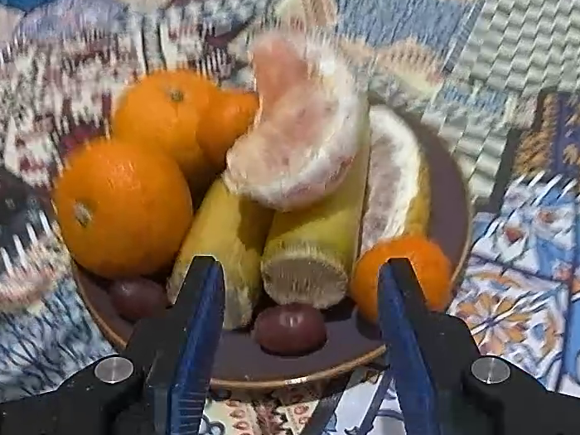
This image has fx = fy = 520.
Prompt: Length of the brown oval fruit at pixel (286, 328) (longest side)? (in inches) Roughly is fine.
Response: 1 in

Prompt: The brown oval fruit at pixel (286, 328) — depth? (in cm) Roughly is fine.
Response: 19 cm

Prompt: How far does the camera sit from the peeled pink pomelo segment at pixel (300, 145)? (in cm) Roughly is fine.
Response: 19 cm

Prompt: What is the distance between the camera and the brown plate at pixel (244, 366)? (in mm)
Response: 181 mm

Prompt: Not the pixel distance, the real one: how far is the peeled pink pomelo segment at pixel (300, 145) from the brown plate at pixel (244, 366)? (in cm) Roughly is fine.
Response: 9 cm

